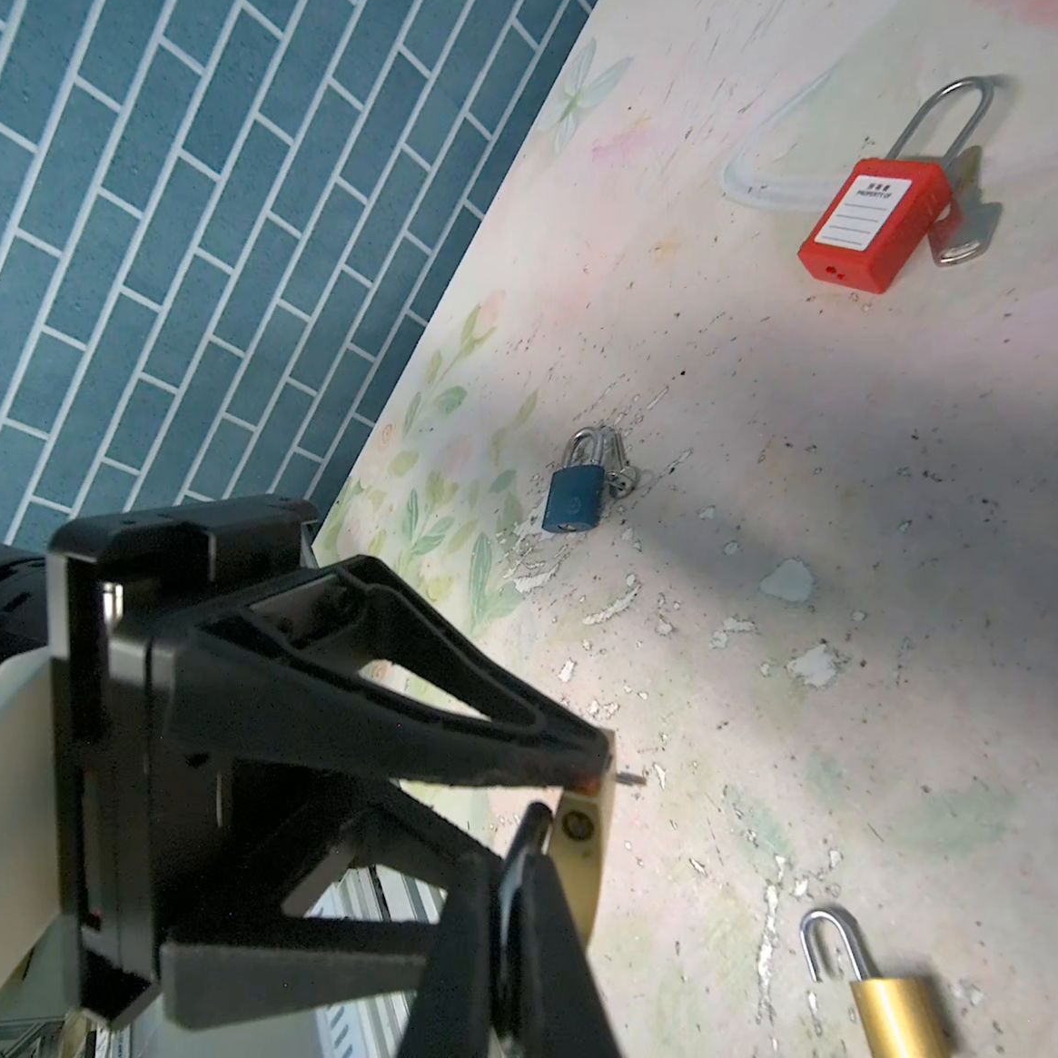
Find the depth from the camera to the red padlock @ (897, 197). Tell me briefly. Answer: Roughly 25.7 centimetres from the viewpoint.
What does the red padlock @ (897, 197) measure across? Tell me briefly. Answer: Somewhere near 3.5 centimetres.
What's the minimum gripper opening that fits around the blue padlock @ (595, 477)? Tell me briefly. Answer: Probably around 3.9 centimetres.
